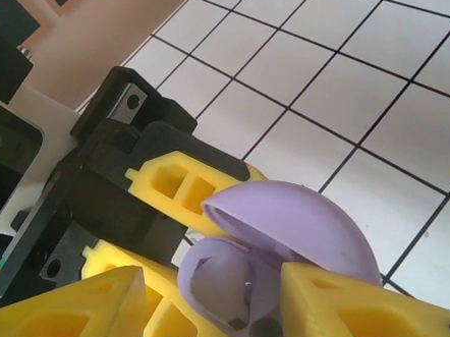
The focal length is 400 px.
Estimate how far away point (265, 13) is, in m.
0.60
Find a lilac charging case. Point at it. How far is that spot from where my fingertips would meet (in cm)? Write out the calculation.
Where the fingertips would meet: at (212, 285), depth ≈ 9.3 cm
Lilac charging case: at (281, 223), depth ≈ 9.4 cm
Forward = object depth - fingertip depth = 9.4 - 9.3 = 0.1 cm
Right of the fingertips ≈ 1.6 cm
Down from the fingertips ≈ -1.4 cm
Distance = √(forward² + right² + down²) = √(0.1² + 1.6² + (-1.4)²) = 2.1 cm
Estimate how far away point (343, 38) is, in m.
0.52
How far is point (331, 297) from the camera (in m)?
0.07
